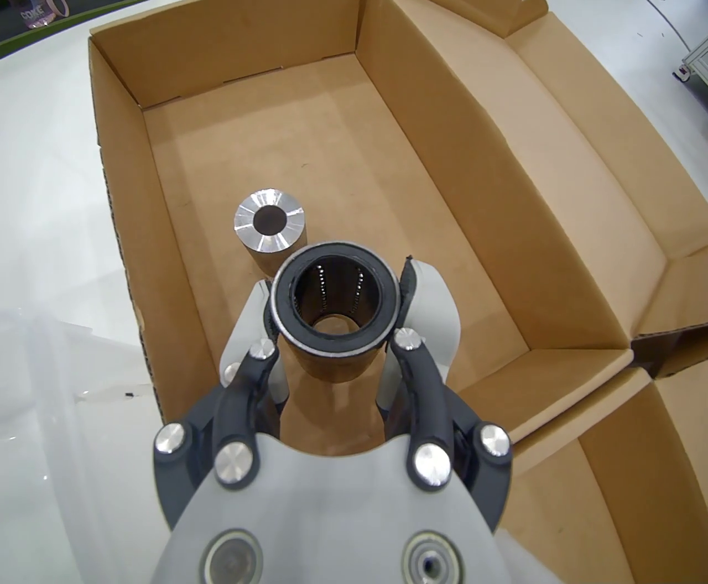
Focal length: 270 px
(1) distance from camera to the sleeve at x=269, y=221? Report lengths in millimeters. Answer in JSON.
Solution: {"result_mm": 142}
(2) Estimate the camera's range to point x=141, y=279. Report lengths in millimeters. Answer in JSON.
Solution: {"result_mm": 123}
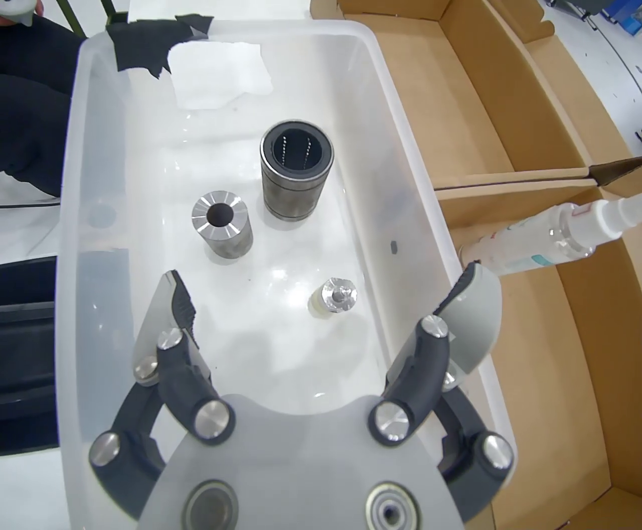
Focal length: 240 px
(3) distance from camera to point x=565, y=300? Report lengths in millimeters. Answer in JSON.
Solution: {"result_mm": 238}
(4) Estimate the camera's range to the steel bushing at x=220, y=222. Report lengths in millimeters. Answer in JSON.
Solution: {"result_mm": 178}
